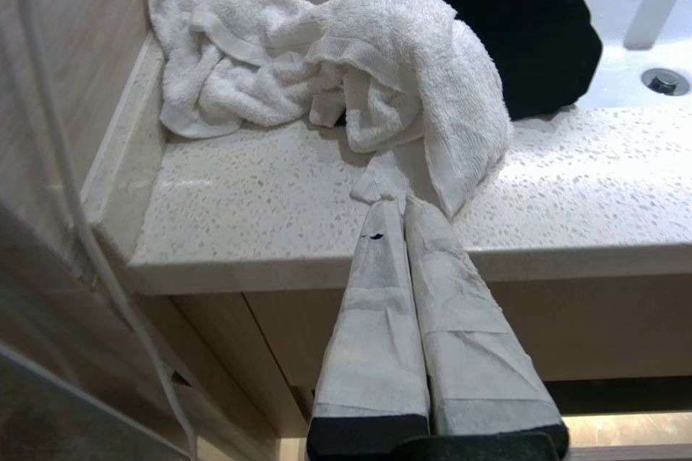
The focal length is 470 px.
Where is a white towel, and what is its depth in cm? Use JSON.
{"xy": [325, 34], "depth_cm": 32.8}
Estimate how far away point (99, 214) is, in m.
0.27
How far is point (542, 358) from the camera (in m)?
0.54
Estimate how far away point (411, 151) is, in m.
0.32
